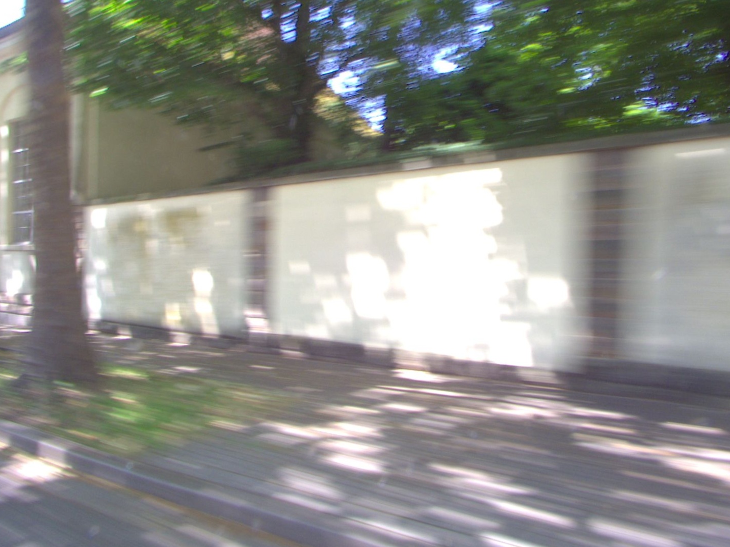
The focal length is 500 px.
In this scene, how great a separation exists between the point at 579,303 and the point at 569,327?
30 centimetres

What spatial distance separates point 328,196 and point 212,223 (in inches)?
109

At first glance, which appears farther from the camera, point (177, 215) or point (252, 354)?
point (177, 215)

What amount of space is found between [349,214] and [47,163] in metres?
3.73

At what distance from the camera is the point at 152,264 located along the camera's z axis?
1037cm

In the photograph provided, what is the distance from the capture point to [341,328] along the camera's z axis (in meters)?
7.59

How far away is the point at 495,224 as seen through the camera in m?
6.15

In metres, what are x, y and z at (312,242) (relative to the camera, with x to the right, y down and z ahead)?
(-0.81, -0.47, 7.88)

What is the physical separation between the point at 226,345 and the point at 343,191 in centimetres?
355

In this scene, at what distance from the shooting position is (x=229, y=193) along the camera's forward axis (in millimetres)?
9043

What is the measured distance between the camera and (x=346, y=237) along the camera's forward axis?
749 cm

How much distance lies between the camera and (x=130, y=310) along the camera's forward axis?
10.8 meters

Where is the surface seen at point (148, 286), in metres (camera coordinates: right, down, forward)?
(-4.42, 0.25, 10.45)

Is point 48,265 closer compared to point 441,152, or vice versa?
point 48,265

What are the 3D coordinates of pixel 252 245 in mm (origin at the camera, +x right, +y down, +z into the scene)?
(-1913, -466, 8656)

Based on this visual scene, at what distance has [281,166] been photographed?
8669 mm

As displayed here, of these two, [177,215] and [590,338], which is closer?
[590,338]

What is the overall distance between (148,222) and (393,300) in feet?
19.8

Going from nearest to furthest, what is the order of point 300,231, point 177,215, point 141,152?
point 300,231, point 177,215, point 141,152

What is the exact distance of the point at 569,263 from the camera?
567cm

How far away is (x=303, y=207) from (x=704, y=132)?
5.40 m

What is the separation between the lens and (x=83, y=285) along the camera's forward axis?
233 inches

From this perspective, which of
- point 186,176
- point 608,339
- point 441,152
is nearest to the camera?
point 608,339
